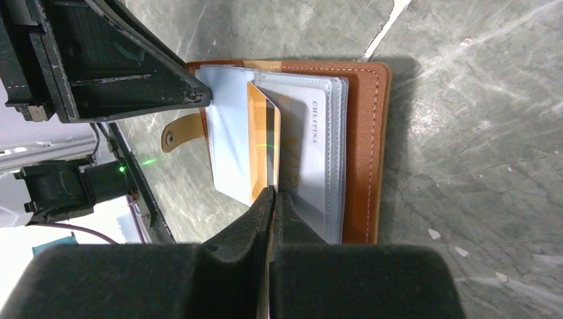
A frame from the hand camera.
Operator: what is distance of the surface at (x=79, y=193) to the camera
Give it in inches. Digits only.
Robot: 16.8
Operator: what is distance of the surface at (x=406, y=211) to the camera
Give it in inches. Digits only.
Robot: 4.7
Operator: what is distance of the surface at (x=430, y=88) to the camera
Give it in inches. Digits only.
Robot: 3.9
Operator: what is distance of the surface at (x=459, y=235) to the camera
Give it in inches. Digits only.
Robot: 4.1
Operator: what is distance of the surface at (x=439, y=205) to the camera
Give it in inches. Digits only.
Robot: 4.2
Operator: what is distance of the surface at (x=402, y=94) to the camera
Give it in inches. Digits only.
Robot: 4.2
